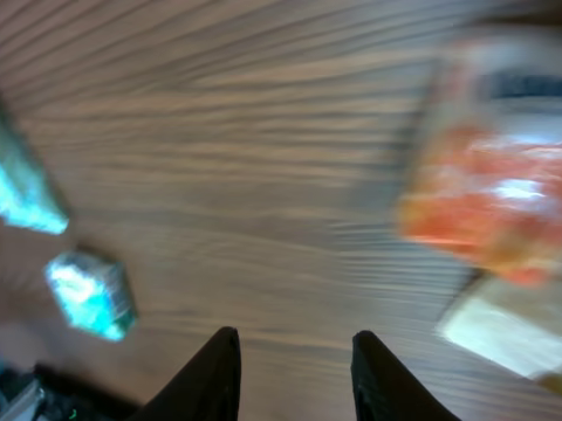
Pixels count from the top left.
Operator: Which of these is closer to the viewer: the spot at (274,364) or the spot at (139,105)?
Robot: the spot at (139,105)
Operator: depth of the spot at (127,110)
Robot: 8.2 inches
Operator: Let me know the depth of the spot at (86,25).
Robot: 7.5 inches
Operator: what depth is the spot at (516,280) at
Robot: 5.3 inches
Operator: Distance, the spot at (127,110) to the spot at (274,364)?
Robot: 7.7 inches
